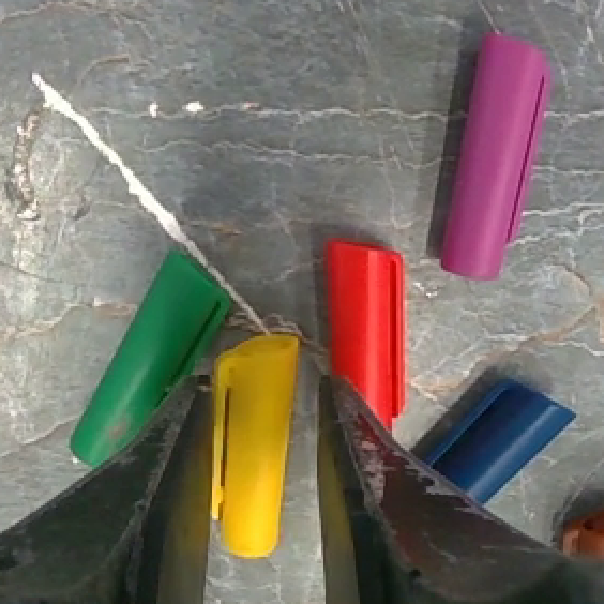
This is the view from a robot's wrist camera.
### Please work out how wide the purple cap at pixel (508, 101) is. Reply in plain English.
Approximately 1.3 cm.

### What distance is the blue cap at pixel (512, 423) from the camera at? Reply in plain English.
15.6 cm.

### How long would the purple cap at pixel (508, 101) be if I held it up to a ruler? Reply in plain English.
4.1 cm or so.

